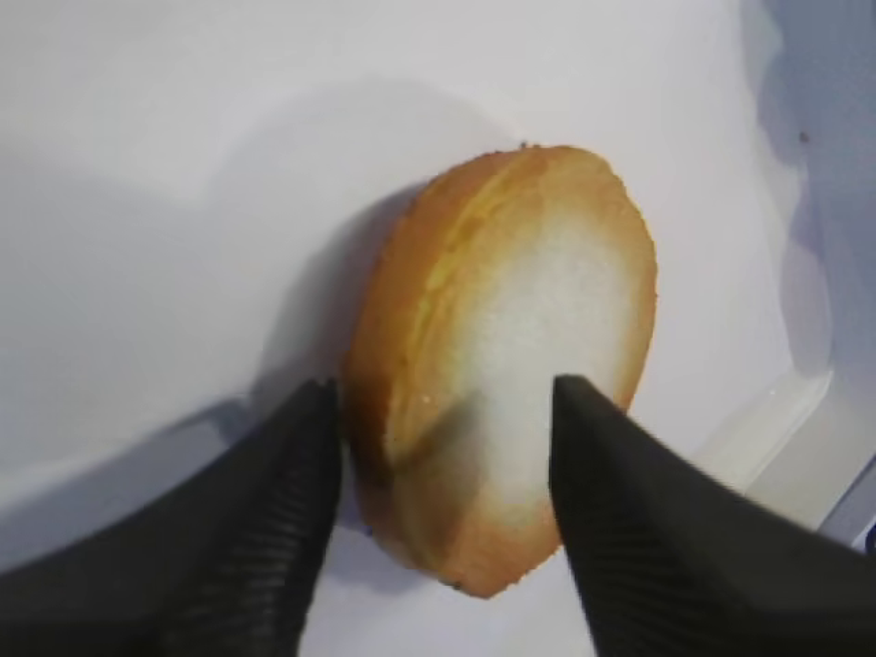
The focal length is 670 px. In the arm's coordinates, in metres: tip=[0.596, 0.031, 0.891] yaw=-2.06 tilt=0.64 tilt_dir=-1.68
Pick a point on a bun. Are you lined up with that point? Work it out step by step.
Bun: pixel (507, 344)
Where the gripper would land, going straight down: (445, 452)
Gap right in the picture ≈ 0.014 m
Gap up in the picture ≈ 0.019 m
Picture right, in the arm's axes = (cos(yaw), sin(yaw)) = (cos(-2.06), sin(-2.06)) = (-0.470, -0.883)
Picture up, in the arm's axes = (-sin(yaw), cos(yaw)) = (0.883, -0.470)
Move = gap right × picture right + gap up × picture up = 0.014 × (-0.470, -0.883) + 0.019 × (0.883, -0.470) = (0.010, -0.021) m
Goal = tip + move = (0.596, 0.031) + (0.010, -0.021) = (0.606, 0.010) m
Length of the move = √(0.010² + (-0.021)²) = 0.023 m
Lined up (within 0.02 m)? 0.023 ≥ 0.02, so no
